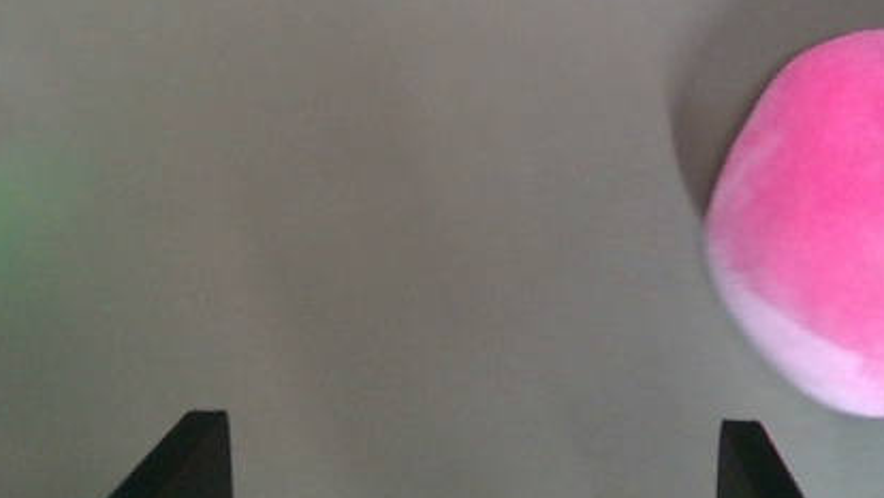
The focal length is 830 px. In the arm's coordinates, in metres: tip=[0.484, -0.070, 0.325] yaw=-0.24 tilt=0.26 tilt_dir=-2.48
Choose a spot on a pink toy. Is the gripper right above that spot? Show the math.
Pink toy: pixel (878, 216)
Spot straight below the gripper: (600, 106)
Error right in the image ≈ 0.117 m
Error up in the image ≈ -0.010 m
Image right, in the arm's axes = (cos(yaw), sin(yaw)) = (cos(-0.24), sin(-0.24)) = (0.971, -0.238)
Image up, in the arm's axes = (-sin(yaw), cos(yaw)) = (0.238, 0.971)
Move = error right · image right + error up · image up = 0.117 · (0.971, -0.238) + (-0.010) · (0.238, 0.971) = (0.111, -0.038) m
New position = tip + move = (0.484, -0.070) + (0.111, -0.038) = (0.595, -0.108) m
Length of the move = √(0.111² + (-0.038)²) = 0.117 m
Lined up (within 0.02 m)? 0.117 ≥ 0.02, so no
